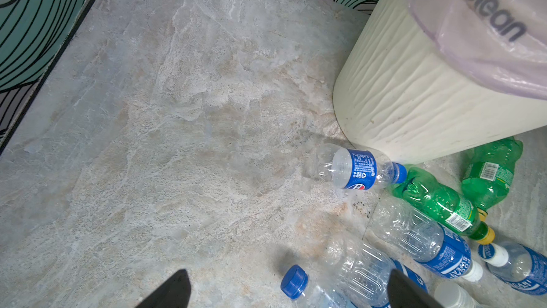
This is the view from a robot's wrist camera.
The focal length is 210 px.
With 12 o'clock as straight ahead, which is closer to the direction of the yellow cap at pixel 489,237 for a viewer in front of the camera looking back at it: 3 o'clock or 9 o'clock? Return JSON.
Answer: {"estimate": "9 o'clock"}
In the camera image, with column numbers increasing leftward, does the yellow cap at pixel 489,237 have a larger or smaller column number than the gripper? Return JSON.
Answer: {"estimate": "smaller"}
